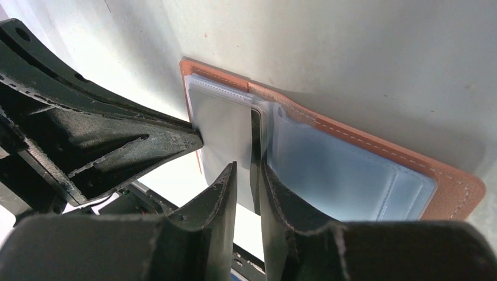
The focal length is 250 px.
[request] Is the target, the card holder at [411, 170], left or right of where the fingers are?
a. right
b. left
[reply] a. right
